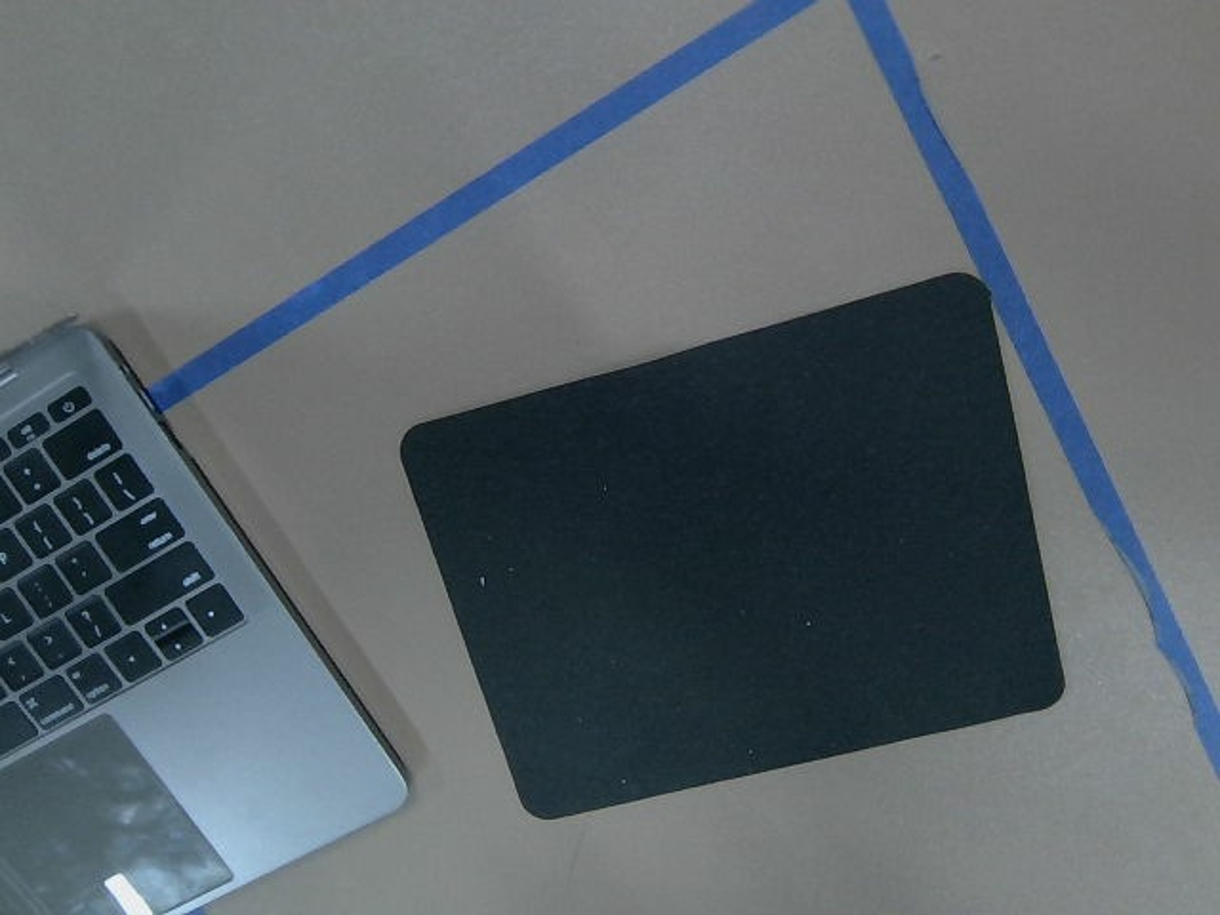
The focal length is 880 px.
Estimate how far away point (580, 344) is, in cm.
30.0
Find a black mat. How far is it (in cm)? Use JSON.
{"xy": [744, 544], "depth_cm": 31.4}
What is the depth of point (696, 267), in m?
0.292
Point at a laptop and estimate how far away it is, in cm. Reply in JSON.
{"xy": [134, 668], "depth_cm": 33.3}
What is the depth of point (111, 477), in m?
0.315
